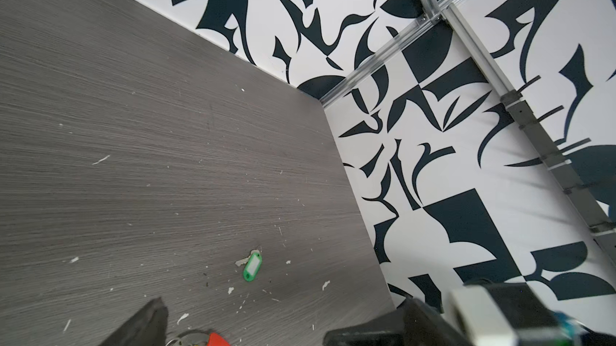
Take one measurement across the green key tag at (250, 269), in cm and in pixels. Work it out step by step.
Actual size ≈ 4.9 cm
Edges: (246, 280), (259, 252)
Size in pixels = sqrt((259 - 246)^2 + (280 - 252)^2) = 31 px
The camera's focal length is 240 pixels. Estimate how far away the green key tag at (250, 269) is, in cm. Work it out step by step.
Depth = focal length * actual size / size in pixels = 240 * 4.9 / 31 = 37.9 cm
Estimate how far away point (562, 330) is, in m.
0.125
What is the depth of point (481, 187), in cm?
63.0
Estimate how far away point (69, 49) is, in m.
0.343
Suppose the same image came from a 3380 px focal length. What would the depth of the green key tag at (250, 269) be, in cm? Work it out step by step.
Depth = focal length * actual size / size in pixels = 3380 * 4.9 / 31 = 534.3 cm
